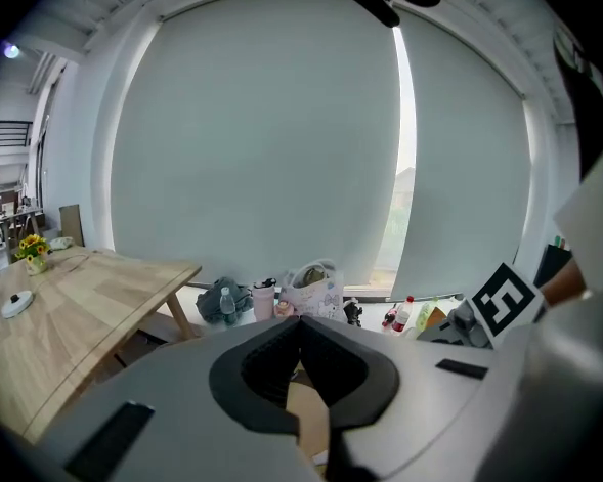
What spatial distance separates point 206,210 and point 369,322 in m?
1.026

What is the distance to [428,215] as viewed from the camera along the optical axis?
67.2cm

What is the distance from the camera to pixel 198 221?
711 millimetres

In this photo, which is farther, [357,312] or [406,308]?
[357,312]

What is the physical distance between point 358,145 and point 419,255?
65.5 cm

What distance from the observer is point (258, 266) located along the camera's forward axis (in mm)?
804

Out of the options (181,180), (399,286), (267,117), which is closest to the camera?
(267,117)

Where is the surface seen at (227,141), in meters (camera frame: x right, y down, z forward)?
(-0.341, -0.463, 0.604)

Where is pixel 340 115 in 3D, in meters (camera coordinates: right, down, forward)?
(0.181, -0.579, 0.585)

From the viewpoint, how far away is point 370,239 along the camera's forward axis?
2.579 ft

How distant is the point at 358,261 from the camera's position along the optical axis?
0.826 meters

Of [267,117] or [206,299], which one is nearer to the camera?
[267,117]

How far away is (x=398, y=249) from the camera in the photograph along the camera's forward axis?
765 millimetres

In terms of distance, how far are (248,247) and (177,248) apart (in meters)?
0.440

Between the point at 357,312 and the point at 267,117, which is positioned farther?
the point at 357,312

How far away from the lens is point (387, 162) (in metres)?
0.658

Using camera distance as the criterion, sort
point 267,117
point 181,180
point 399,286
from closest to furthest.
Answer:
1. point 267,117
2. point 181,180
3. point 399,286

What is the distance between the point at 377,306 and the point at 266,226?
80.0 centimetres

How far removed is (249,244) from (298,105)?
705mm

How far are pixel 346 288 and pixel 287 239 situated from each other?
463 mm

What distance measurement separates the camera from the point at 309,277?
79.1 centimetres

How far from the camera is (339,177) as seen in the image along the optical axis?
0.679 meters

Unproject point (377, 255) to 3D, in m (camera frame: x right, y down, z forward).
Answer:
(0.424, 0.081, 0.818)
